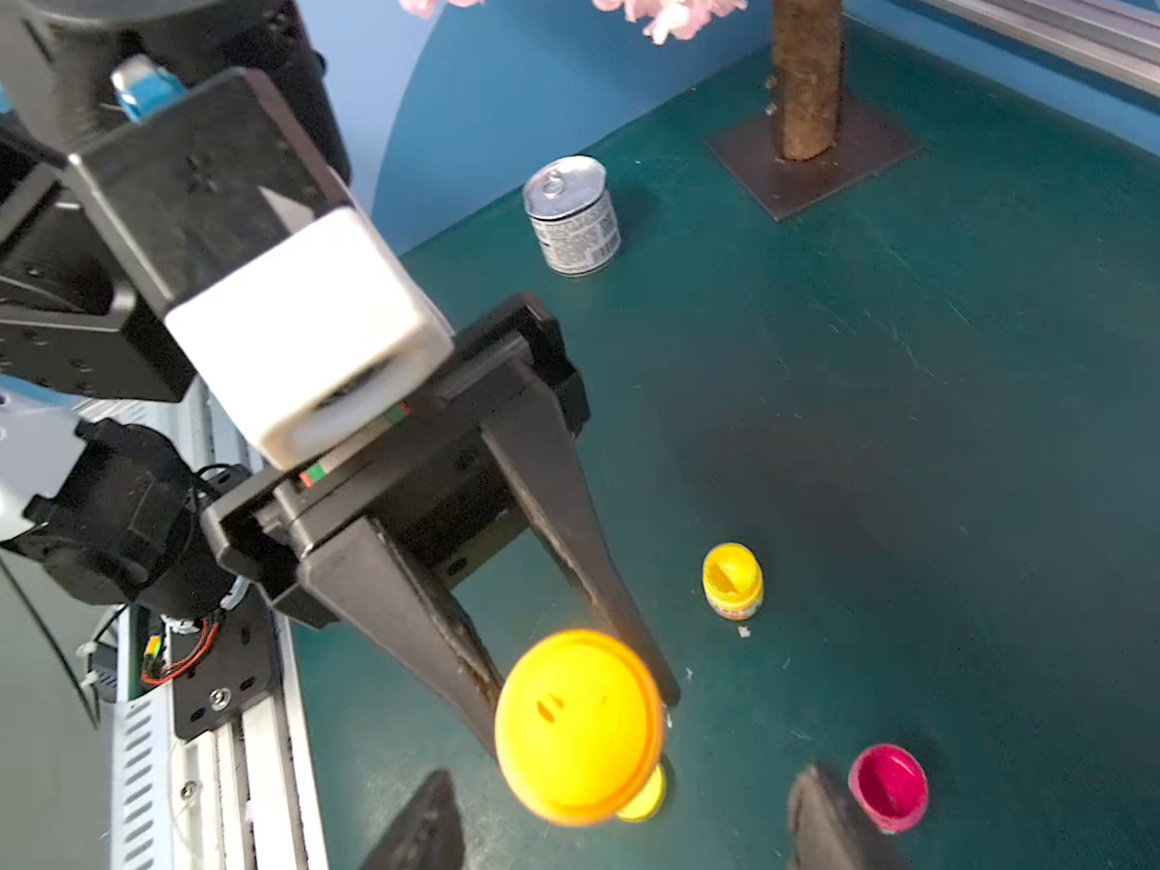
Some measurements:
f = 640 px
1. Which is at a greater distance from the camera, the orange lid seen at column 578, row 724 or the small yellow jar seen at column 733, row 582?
The small yellow jar
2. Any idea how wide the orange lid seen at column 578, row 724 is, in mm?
Approximately 34 millimetres
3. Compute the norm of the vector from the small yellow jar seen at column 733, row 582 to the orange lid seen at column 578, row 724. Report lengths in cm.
Approximately 25.3 centimetres
